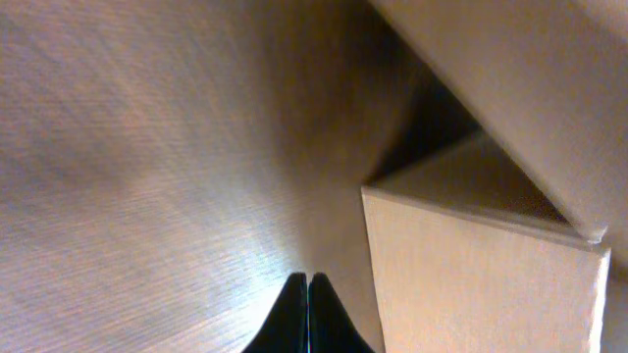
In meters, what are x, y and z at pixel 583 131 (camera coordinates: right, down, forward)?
(0.081, -0.014, 0.095)

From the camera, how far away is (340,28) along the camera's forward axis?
5.96 inches

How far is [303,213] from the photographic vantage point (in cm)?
15.3

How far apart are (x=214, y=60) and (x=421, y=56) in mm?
125

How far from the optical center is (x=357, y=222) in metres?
0.174

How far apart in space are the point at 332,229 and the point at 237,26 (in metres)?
0.103

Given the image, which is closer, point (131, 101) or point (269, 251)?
point (131, 101)

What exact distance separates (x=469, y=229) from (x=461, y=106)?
0.122m

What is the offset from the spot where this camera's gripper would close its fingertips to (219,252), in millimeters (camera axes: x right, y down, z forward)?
(-38, -3, 35)

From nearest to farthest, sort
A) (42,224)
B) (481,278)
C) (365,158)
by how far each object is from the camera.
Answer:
(42,224), (481,278), (365,158)

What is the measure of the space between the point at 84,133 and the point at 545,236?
0.502 ft

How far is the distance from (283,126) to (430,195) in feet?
0.240

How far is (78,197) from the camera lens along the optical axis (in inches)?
3.96

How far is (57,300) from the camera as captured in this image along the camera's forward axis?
0.101 metres

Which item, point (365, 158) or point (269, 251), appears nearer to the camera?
point (269, 251)

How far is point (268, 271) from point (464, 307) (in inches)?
3.49

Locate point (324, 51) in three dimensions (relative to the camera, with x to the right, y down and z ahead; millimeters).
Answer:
(4, -59, 148)

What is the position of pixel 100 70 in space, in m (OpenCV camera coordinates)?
(-0.068, -0.034, 0.100)

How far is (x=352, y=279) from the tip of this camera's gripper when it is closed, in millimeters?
89

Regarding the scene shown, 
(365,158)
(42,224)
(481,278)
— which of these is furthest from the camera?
(365,158)

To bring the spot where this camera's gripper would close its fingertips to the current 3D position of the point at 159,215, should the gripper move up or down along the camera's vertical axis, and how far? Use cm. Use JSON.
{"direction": "up", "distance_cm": 2.0}

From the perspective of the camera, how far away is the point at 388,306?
0.185m

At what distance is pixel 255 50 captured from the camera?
129 millimetres

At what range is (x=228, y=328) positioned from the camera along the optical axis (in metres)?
0.137

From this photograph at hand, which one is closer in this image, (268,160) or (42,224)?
(42,224)

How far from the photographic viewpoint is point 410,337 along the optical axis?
0.587ft

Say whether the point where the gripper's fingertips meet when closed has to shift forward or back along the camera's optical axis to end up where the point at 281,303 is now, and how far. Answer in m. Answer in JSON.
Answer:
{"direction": "back", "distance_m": 0.023}
